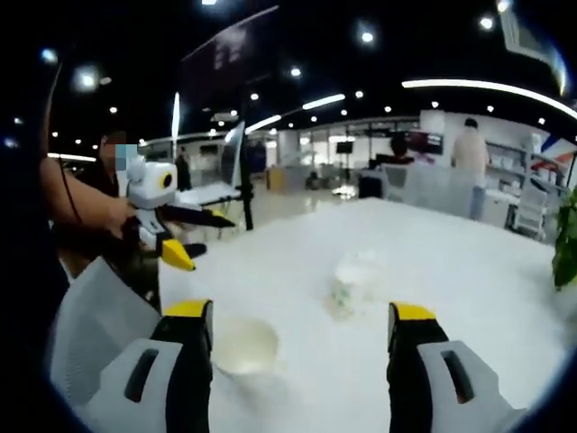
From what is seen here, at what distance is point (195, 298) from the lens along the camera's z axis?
335 mm

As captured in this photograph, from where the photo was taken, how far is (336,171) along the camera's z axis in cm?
586.7

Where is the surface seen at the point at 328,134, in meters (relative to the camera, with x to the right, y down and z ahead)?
(1.010, -2.770, 5.781)

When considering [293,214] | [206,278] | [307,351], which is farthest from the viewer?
[293,214]

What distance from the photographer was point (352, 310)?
0.907ft

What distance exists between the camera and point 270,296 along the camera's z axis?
1.167ft

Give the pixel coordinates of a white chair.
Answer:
[90,329]

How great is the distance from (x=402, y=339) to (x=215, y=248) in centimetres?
59.3

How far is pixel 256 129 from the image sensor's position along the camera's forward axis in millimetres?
5629

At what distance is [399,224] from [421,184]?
0.426 meters

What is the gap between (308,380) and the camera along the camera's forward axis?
0.593 feet

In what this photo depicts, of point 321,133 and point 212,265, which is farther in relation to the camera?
point 321,133

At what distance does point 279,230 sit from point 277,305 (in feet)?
1.304

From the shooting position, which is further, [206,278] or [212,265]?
[212,265]

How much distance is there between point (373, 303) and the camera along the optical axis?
31.6 centimetres

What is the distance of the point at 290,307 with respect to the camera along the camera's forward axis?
326mm

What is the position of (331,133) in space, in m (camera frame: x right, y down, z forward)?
(1.092, -2.781, 5.723)

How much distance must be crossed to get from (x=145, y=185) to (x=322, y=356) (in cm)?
35.3
